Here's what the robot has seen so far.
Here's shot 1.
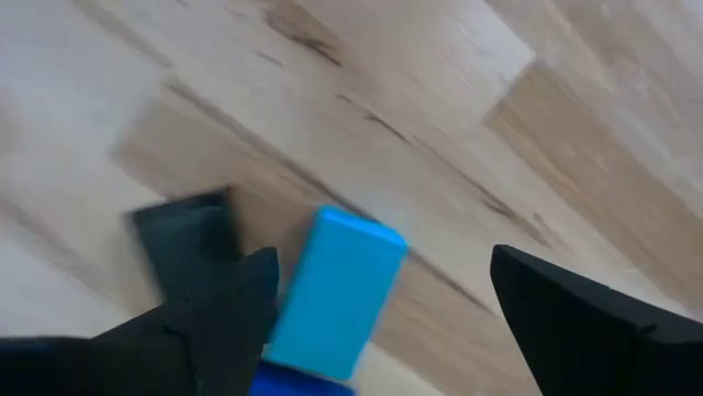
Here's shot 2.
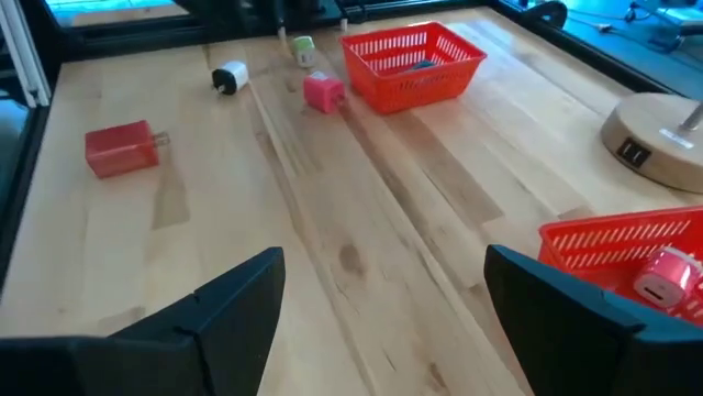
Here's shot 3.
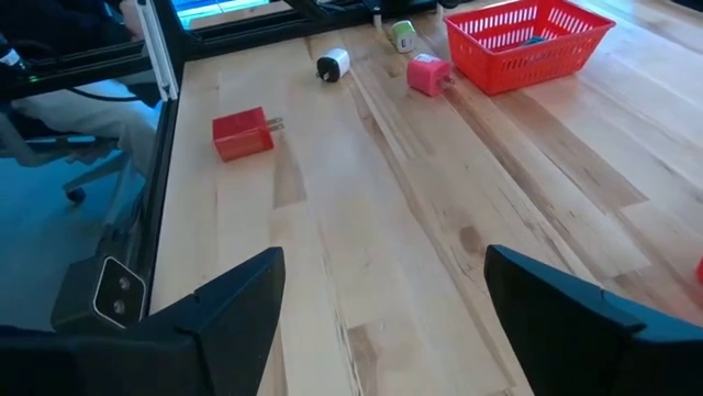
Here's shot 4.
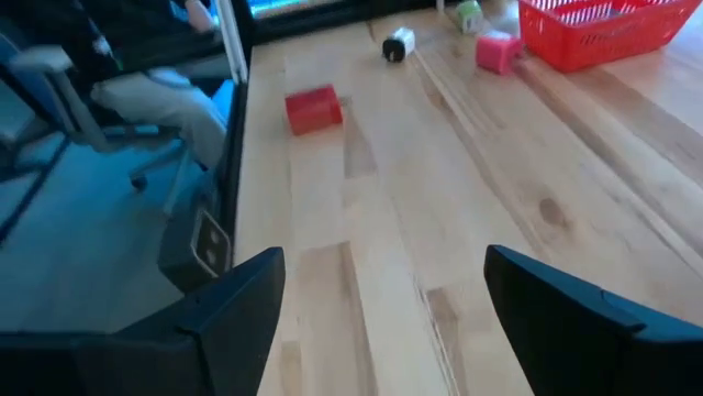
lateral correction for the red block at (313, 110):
left
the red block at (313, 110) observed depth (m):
0.373
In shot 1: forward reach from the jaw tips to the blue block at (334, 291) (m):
0.016
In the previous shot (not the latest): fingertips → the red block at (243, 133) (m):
0.295
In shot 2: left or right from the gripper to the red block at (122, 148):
left
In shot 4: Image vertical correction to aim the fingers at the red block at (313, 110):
up
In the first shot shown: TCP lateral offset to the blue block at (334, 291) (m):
0.020 left
